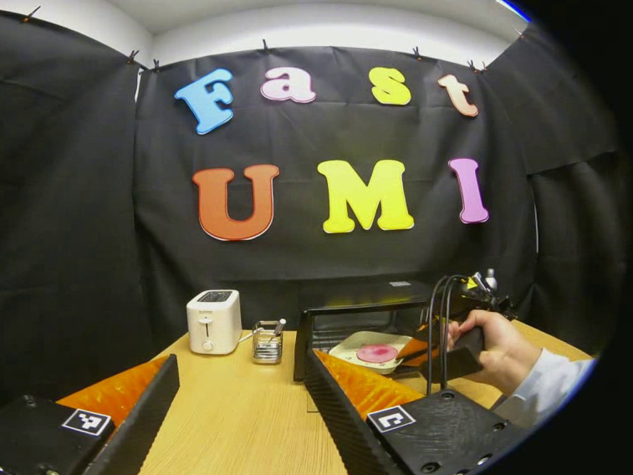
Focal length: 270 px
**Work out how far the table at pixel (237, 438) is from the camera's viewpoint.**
Approximately 28.5cm.

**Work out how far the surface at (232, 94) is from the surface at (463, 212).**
About 102.2cm, straight-line.

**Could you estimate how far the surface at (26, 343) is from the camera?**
I'd estimate 33.1cm.

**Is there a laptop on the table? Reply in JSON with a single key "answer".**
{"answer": "no"}

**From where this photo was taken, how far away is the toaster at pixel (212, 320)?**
Depth: 57.0cm.

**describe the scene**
A wooden table against black curtains with colorful letters holds a white appliance, a small clear container and a black oven, while a hand on the right works a second gripper near a pale tray with a pink round item.

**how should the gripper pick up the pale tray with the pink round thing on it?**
Grip it by the rim and keep it level so the pink item doesn't slide off.

